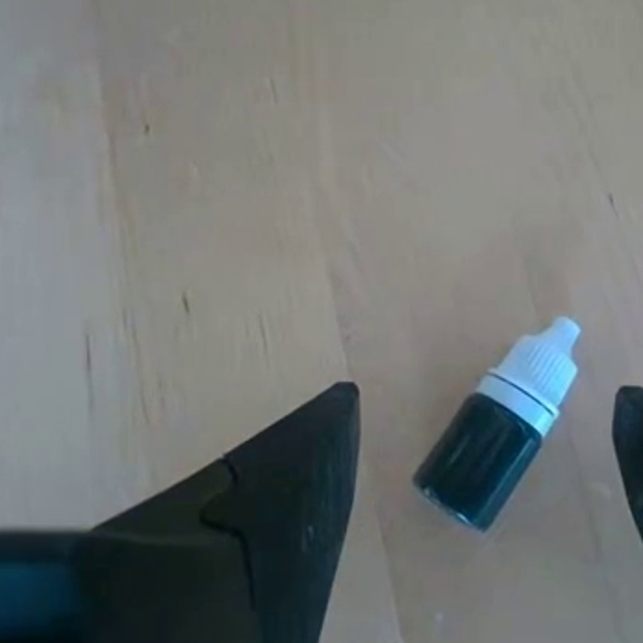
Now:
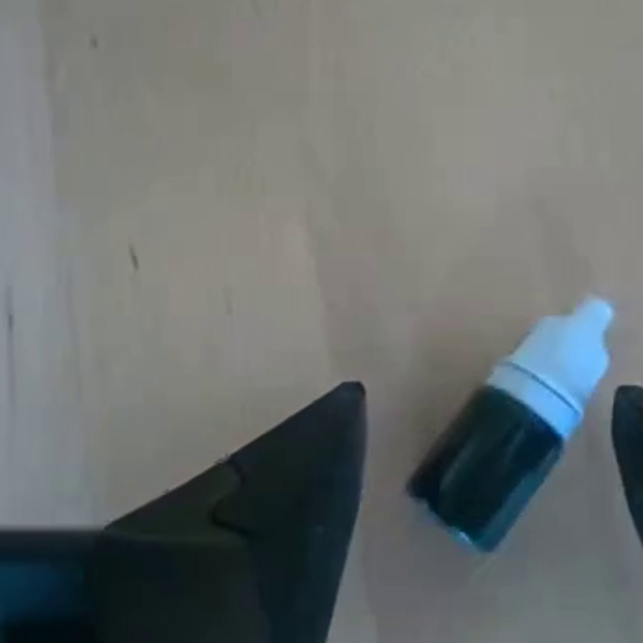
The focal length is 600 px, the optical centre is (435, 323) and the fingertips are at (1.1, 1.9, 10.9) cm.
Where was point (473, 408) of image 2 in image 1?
[466, 411]
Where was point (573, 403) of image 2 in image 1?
[549, 406]
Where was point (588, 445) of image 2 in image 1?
[567, 442]
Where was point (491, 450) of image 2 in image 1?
[482, 447]
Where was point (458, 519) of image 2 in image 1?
[458, 504]
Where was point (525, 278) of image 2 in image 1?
[507, 302]
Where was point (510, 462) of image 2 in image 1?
[497, 456]
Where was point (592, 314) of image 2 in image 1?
[562, 331]
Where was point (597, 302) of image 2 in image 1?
[567, 322]
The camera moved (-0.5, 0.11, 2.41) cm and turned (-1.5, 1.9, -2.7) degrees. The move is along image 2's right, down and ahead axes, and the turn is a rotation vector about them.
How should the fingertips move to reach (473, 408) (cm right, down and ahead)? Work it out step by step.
Same point in image 1: (466, 411)
Lens distortion: small
Without the rotation = (466, 411) rotated by (1.5, -1.9, 2.7) degrees = (442, 396)
Shift in x = 442 - 473 = -31 px
Pixels from centre = 442 - 435 = 7 px
Depth = (focal length · move right - pixels from centre · move ahead) / shift = (600 · (-0.5) - 7 · 2.41) / (-31) = (-300 - 16.87) / (-31) = -316.87 / (-31) = 10.2 cm
Right of the camera = (x - centre x) · depth / focal length = (473 - 435) · 10.2 / 600 = 0.6 cm
Down from the camera = (y - centre y) · depth / focal length = (408 - 323) · 10.2 / 600 = 1.4 cm
Offset = (right, down, depth) - fingertips = (0.6, 1.4, 10.2) - (1.1, 1.9, 10.9) = (-0.5, -0.5, -0.7) cm
Between the fingers? yes
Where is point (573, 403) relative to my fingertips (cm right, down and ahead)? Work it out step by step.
Same point in image 1: (549, 406)
Lens distortion: small
Without the rotation = (549, 406) rotated by (1.5, -1.9, 2.7) degrees = (525, 394)
Shift in x = 525 - 573 = -48 px
Pixels from centre = 525 - 435 = 90 px
Depth = (focal length · move right - pixels from centre · move ahead) / shift = (600 · (-0.5) - 90 · 2.41) / (-48) = (-300 - 216.9) / (-48) = -516.9 / (-48) = 10.8 cm
Right of the camera = (x - centre x) · depth / focal length = (573 - 435) · 10.8 / 600 = 2.5 cm
Down from the camera = (y - centre y) · depth / focal length = (403 - 323) · 10.8 / 600 = 1.4 cm
Offset = (right, down, depth) - fingertips = (2.5, 1.4, 10.8) - (1.1, 1.9, 10.9) = (1.4, -0.5, -0.1) cm
Between the fingers? yes
